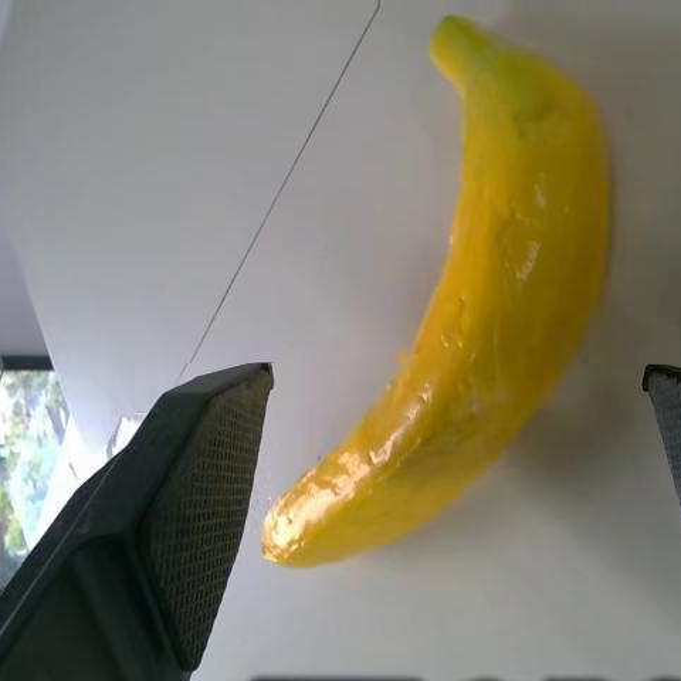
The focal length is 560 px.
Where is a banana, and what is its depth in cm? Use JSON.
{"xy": [464, 312], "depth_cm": 10.5}
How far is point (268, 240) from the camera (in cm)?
20.7
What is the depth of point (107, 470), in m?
0.067
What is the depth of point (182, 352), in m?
0.250
